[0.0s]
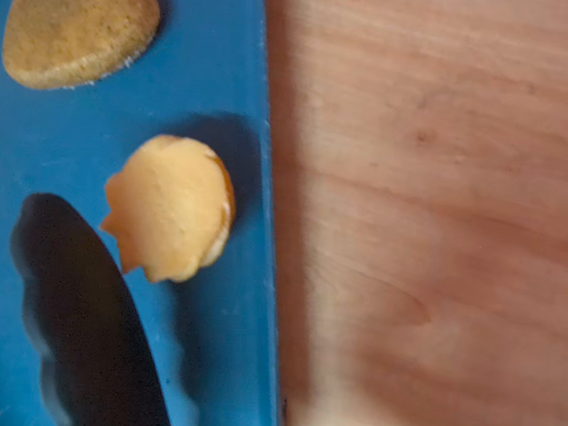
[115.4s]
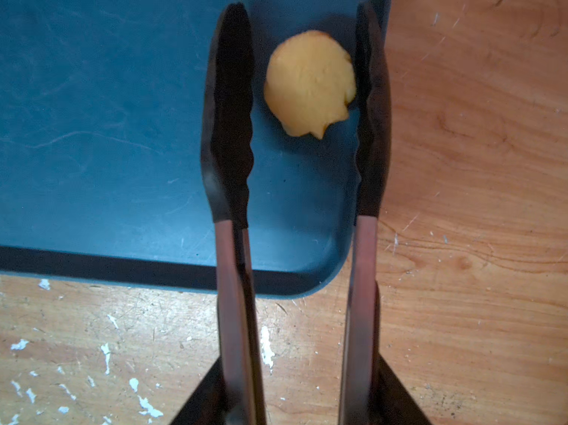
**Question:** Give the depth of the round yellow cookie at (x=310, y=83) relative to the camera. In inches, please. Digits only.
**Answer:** 4.2

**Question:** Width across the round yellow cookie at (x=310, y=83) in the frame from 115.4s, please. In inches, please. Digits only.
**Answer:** 1.6

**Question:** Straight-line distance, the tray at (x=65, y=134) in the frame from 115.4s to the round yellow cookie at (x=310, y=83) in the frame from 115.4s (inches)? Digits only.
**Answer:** 5.1

